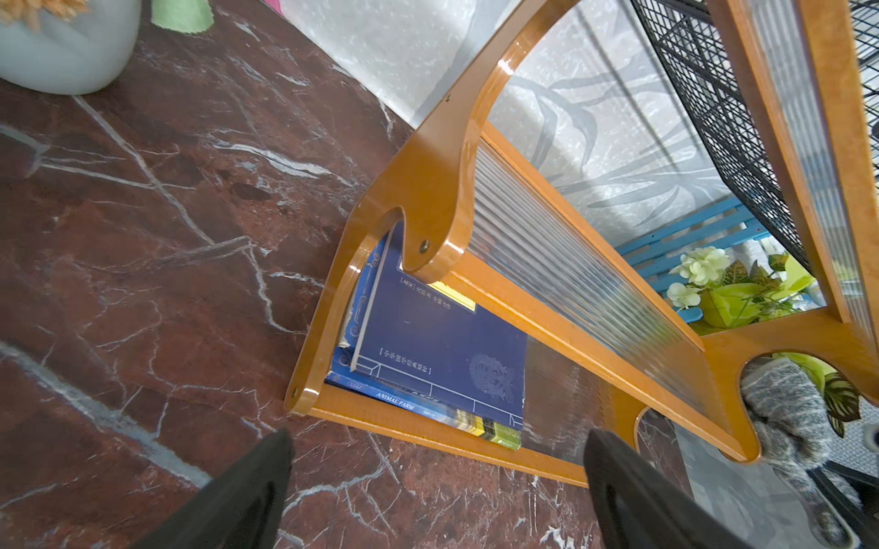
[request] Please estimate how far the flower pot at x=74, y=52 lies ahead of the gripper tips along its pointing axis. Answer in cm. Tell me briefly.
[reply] Close to 14.5cm.
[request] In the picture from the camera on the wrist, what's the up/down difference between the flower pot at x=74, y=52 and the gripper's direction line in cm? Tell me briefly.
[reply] Estimate: 11.4cm up.
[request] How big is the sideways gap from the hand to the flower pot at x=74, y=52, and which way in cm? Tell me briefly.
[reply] Best guess: 20.5cm left.
